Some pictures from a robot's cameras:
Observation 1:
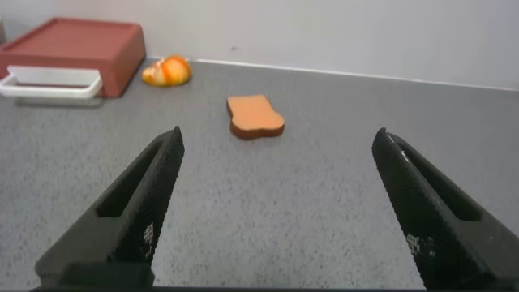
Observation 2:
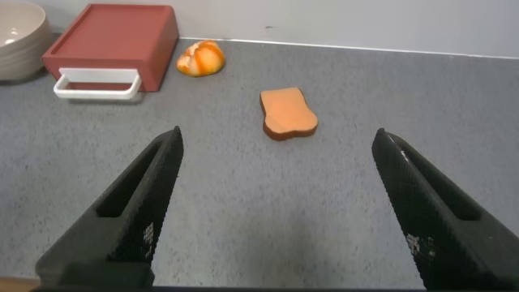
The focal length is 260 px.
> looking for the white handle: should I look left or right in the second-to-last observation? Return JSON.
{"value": "left"}
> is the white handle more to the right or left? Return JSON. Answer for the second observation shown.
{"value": "left"}
